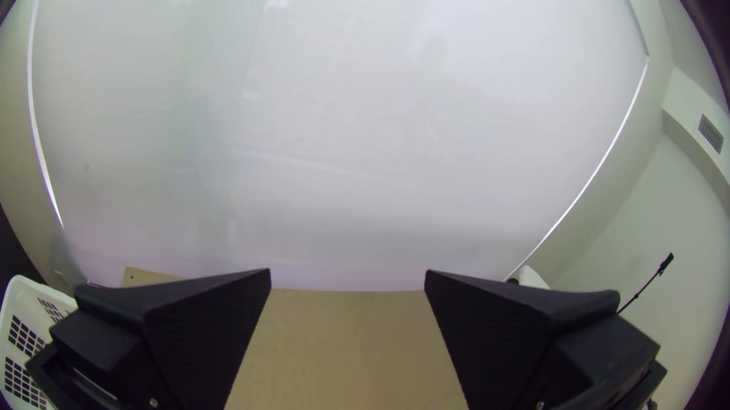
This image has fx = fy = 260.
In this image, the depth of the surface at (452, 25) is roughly 36.1 cm.
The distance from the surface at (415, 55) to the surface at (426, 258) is 59.7 cm.
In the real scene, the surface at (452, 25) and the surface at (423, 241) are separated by 56.8 cm, point to point.
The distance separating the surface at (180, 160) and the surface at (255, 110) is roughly 18.5 cm.
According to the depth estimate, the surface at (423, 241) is 73.3 cm from the camera.
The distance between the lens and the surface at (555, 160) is 63.8 cm.
